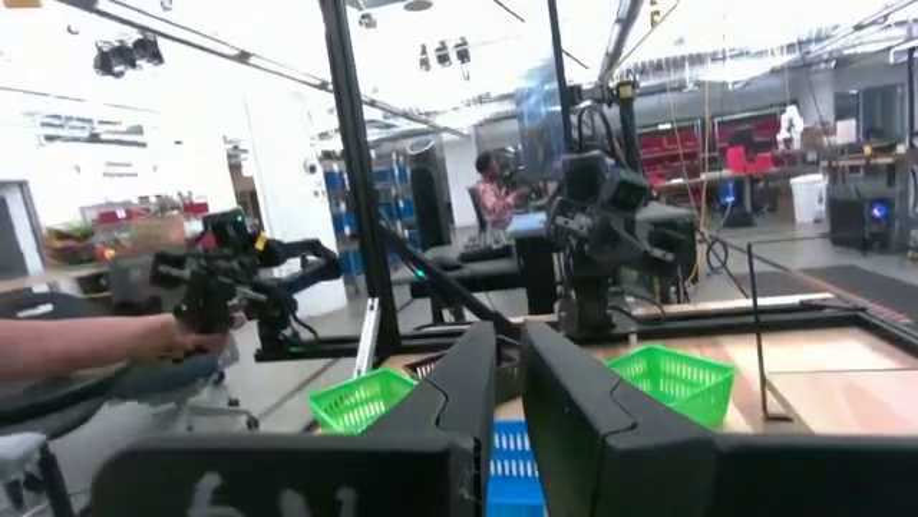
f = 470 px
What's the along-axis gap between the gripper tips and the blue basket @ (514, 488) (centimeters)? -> Close to 21.2 centimeters.
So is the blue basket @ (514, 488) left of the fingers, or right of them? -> right
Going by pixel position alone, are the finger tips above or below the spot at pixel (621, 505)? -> The finger tips appear above the spot at pixel (621, 505) in the shot.
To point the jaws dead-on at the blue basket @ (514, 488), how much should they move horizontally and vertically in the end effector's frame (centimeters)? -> It's 3.3 centimeters right and 27.3 centimeters down.
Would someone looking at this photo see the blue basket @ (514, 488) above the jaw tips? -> No.
